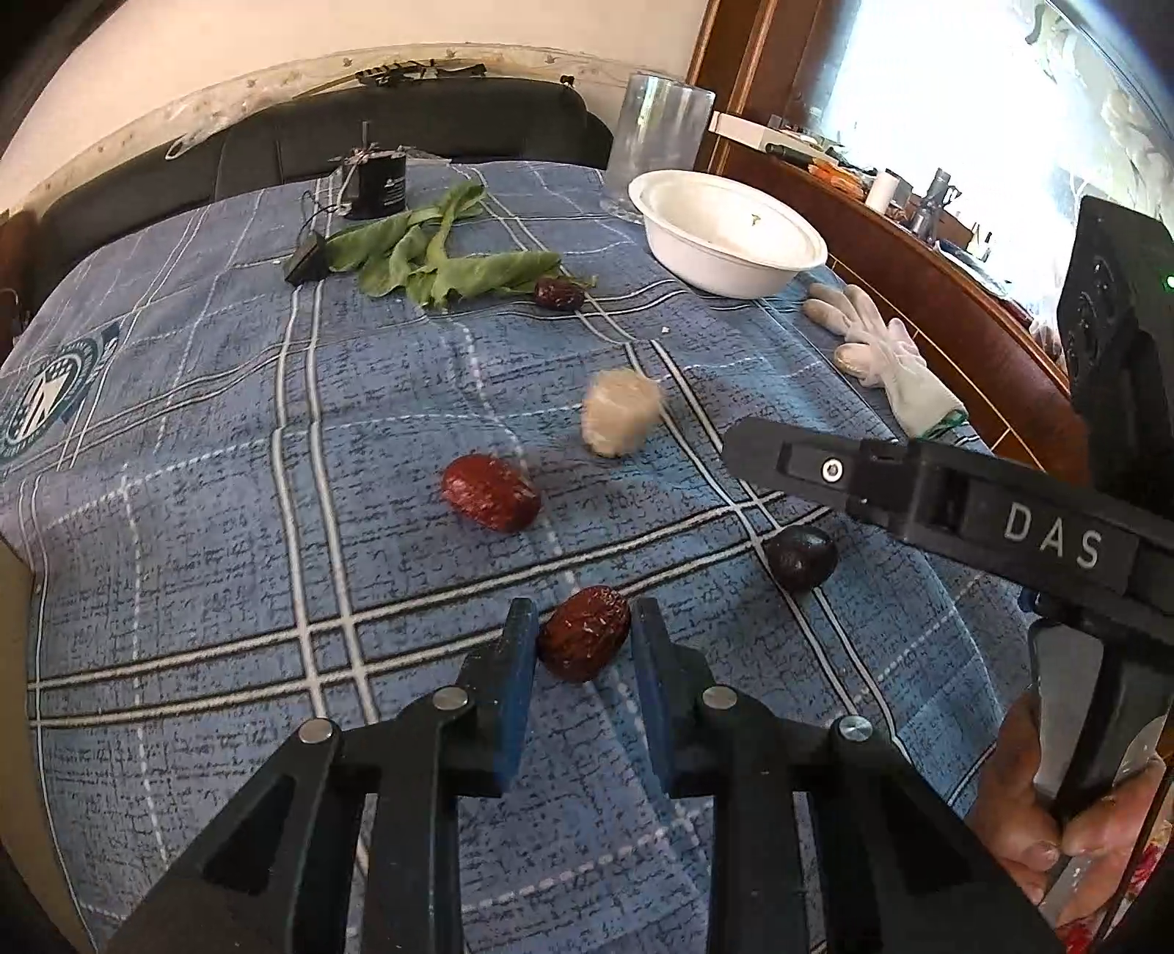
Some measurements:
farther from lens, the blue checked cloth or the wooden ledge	The wooden ledge
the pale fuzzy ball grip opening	3cm
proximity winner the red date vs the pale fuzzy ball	The red date
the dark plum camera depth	14cm
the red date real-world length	3cm
